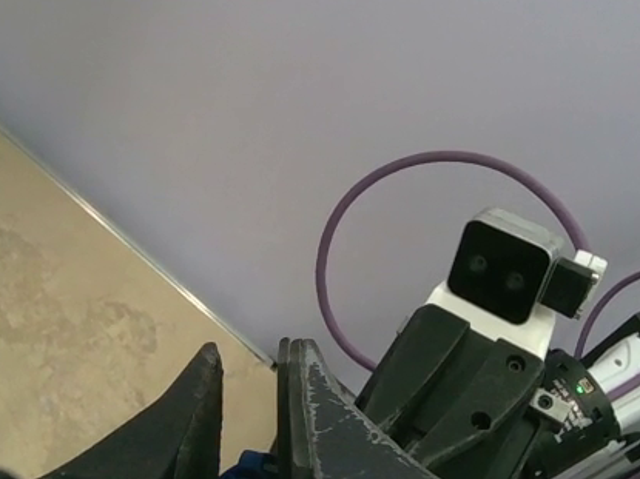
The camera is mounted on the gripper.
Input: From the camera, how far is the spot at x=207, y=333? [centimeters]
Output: 77.4 centimeters
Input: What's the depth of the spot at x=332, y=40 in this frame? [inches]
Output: 27.3 inches
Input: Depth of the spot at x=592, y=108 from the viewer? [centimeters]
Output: 65.4 centimeters
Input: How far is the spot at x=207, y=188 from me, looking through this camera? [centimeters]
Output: 80.0 centimeters
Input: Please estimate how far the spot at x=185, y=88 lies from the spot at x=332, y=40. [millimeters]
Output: 182 millimeters
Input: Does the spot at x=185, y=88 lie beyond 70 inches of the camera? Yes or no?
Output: no
